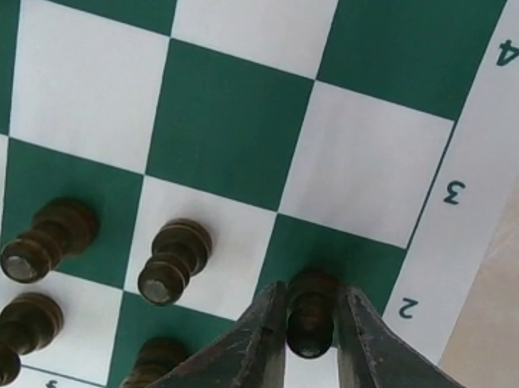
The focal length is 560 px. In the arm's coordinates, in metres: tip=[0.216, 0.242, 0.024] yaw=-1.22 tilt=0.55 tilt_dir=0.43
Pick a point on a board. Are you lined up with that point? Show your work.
Board: at (308, 65)
Where the gripper would land: (312, 295)
Error right in the picture ≈ -0.001 m
Error up in the picture ≈ 0.059 m
Picture right, in the arm's axes = (cos(yaw), sin(yaw)) = (cos(-1.22), sin(-1.22)) = (0.344, -0.939)
Picture up, in the arm's axes = (-sin(yaw), cos(yaw)) = (0.939, 0.344)
Move = error right × picture right + error up × picture up = -0.001 × (0.344, -0.939) + 0.059 × (0.939, 0.344) = (0.055, 0.021) m
Goal = tip + move = (0.216, 0.242) + (0.055, 0.021) = (0.271, 0.263) m
Distance to move = √(0.055² + 0.021²) = 0.059 m
Lined up (within 0.02 m)? 0.059 ≥ 0.02, so no
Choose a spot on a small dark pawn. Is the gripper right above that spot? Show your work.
Small dark pawn: at (181, 246)
Where the gripper would land: (312, 295)
Error right in the picture ≈ -0.034 m
Error up in the picture ≈ 0.012 m
Picture right, in the arm's axes = (cos(yaw), sin(yaw)) = (cos(-1.22), sin(-1.22)) = (0.344, -0.939)
Picture up, in the arm's axes = (-sin(yaw), cos(yaw)) = (0.939, 0.344)
Move = error right × picture right + error up × picture up = -0.034 × (0.344, -0.939) + 0.012 × (0.939, 0.344) = (0.000, 0.036) m
Goal = tip + move = (0.216, 0.242) + (0.000, 0.036) = (0.216, 0.278) m
Distance to move = √(0.000² + 0.036²) = 0.036 m
Lined up (within 0.02 m)? 0.036 ≥ 0.02, so no
